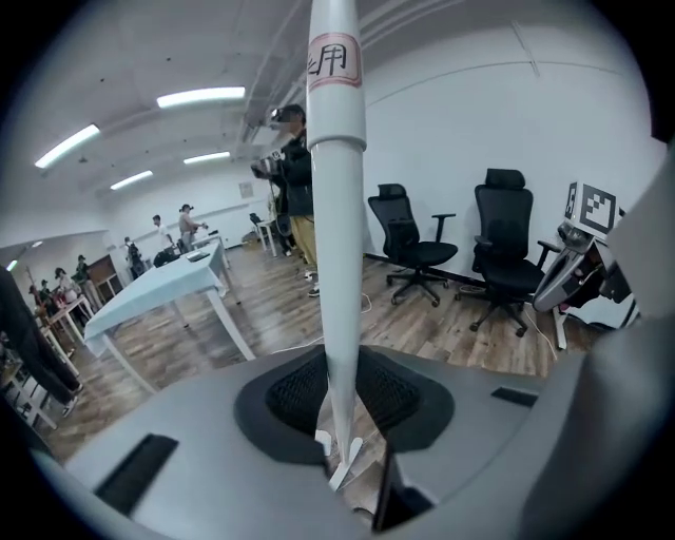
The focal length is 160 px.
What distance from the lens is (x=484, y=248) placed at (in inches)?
41.04

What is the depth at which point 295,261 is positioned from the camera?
2.828 metres

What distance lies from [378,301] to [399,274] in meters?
0.391

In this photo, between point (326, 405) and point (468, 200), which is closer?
point (326, 405)

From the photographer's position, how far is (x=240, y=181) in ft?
14.618

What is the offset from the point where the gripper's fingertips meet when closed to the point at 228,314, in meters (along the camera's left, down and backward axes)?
(0.591, 0.192, -0.606)

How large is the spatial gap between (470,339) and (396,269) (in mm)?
1259

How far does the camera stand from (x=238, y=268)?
2934 mm

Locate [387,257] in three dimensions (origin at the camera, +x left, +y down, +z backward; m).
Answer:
(-0.683, -0.144, -2.235)

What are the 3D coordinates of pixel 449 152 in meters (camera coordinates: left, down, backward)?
(-1.028, -1.084, -1.122)

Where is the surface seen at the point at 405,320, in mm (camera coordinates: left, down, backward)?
(-519, 415, -1180)

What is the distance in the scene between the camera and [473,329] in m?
0.923

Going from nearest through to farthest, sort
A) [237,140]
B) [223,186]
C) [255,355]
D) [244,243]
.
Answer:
[255,355]
[237,140]
[223,186]
[244,243]

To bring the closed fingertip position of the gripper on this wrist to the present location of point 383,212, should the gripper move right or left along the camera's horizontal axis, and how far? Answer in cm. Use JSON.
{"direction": "right", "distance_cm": 41.9}

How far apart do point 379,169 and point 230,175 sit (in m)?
4.996

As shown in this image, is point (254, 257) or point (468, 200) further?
point (254, 257)

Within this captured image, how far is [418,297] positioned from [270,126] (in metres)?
4.090

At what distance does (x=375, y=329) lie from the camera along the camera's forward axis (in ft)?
3.747

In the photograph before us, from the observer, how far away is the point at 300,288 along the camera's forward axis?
1876 mm

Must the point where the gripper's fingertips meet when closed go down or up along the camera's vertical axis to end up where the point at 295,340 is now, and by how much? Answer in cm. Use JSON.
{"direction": "down", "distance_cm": 49.9}

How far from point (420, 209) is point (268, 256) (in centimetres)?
306.7

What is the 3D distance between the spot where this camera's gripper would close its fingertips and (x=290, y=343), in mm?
1185

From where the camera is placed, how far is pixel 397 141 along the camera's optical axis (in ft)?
4.795

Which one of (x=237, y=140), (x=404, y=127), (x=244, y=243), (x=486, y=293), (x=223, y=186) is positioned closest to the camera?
(x=486, y=293)

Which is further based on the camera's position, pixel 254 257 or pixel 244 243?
pixel 244 243

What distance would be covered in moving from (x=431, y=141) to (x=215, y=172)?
18.706ft

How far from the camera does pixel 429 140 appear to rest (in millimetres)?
1207
